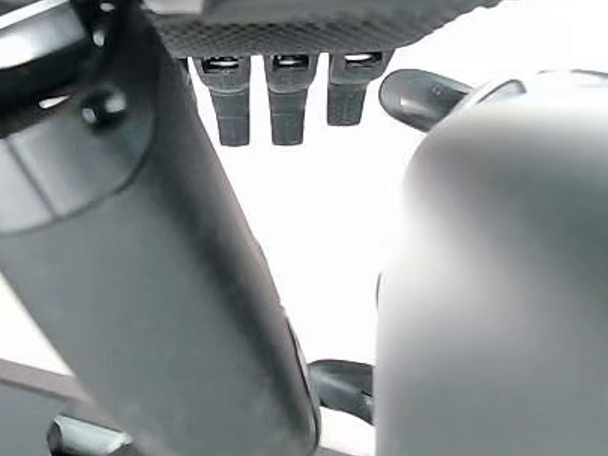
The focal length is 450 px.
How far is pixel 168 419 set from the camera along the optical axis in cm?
6.3

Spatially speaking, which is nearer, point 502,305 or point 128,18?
point 128,18

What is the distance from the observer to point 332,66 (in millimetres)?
141

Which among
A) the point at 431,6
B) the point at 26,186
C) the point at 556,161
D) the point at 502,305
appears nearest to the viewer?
the point at 26,186

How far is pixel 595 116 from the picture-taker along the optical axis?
18.8 cm

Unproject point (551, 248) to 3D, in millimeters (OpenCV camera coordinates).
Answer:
(60, 4, 122)

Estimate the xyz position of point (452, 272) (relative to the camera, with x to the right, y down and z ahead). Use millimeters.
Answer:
(38, 11, 128)

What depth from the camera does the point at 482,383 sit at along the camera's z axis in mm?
108

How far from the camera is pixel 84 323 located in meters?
0.051

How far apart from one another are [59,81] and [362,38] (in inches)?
2.60

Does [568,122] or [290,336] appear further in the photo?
[568,122]

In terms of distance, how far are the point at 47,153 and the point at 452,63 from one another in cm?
59.3

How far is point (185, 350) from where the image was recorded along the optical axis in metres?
0.058

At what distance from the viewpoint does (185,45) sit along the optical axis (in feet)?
0.321

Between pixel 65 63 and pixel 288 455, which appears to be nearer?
pixel 65 63

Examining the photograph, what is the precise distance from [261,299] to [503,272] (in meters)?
0.079

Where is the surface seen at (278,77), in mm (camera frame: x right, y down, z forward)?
(-9, -51, 149)

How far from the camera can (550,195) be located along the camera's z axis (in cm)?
13.9

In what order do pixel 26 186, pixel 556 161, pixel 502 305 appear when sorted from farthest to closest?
pixel 556 161 > pixel 502 305 > pixel 26 186

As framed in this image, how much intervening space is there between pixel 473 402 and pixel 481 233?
0.047 metres

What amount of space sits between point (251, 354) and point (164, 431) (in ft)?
0.054

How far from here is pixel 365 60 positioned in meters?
0.128
